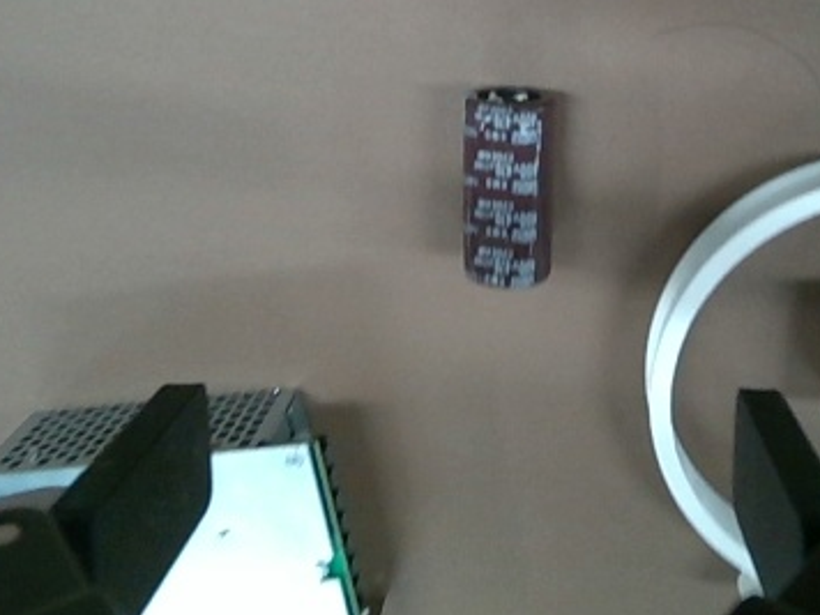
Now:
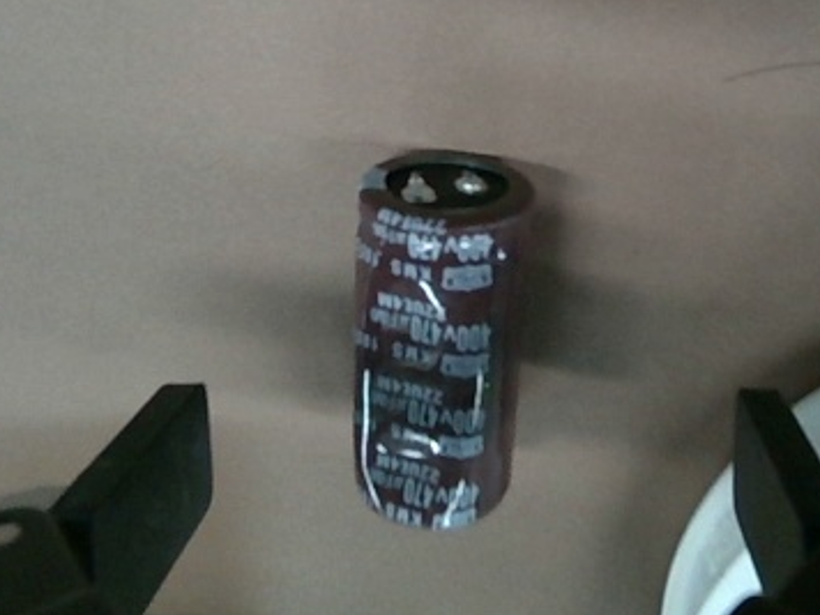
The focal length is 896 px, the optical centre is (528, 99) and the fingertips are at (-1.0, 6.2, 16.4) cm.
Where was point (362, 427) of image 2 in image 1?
[469, 233]
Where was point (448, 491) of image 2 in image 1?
[518, 263]
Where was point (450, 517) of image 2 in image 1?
[520, 279]
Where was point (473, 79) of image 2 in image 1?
[518, 46]
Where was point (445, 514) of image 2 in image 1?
[518, 277]
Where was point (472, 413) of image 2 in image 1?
[530, 214]
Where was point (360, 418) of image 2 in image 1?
[467, 228]
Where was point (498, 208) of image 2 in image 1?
[539, 102]
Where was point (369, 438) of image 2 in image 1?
[473, 239]
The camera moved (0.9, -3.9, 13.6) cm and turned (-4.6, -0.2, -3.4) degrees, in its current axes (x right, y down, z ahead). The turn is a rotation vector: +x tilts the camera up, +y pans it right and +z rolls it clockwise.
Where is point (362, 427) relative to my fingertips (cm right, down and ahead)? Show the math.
Match in image 1: (469, 233)
Lens distortion: small
Corrected for the turn = (469, 233) rotated by (4.6, 0.2, 3.4) degrees = (467, 157)
Parallax in y = 157 - 427 = -270 px
Pixels from centre = 157 - 99 = 58 px
Depth = (focal length * move down - pixels from centre * move ahead) / parallax = (896 * (-3.9) - 58 * 13.6) / (-270) = (-3494.4 - 788.8) / (-270) = -4283.2 / (-270) = 15.9 cm
Right of the camera = (x - centre x) * depth / focal length = (362 - 528) * 15.9 / 896 = -2.9 cm
Down from the camera = (y - centre y) * depth / focal length = (427 - 99) * 15.9 / 896 = 5.8 cm
From the fingertips = (right, down, depth) - fingertips = (-2.9, 5.8, 15.9) - (-1.0, 6.2, 16.4) = (-1.9, -0.4, -0.5) cm
Would the fingertips close on that exact spot? yes
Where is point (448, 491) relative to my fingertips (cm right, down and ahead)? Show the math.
Match in image 1: (518, 263)
Lens distortion: small
Corrected for the turn = (518, 263) rotated by (4.6, 0.2, 3.4) degrees = (514, 189)
Parallax in y = 189 - 491 = -302 px
Pixels from centre = 189 - 99 = 90 px
Depth = (focal length * move down - pixels from centre * move ahead) / parallax = (896 * (-3.9) - 90 * 13.6) / (-302) = (-3494.4 - 1224) / (-302) = -4718.4 / (-302) = 15.6 cm
Right of the camera = (x - centre x) * depth / focal length = (448 - 528) * 15.6 / 896 = -1.4 cm
Down from the camera = (y - centre y) * depth / focal length = (491 - 99) * 15.6 / 896 = 6.8 cm
From the fingertips = (right, down, depth) - fingertips = (-1.4, 6.8, 15.6) - (-1.0, 6.2, 16.4) = (-0.4, 0.6, -0.8) cm
Would the fingertips close on that exact spot? yes
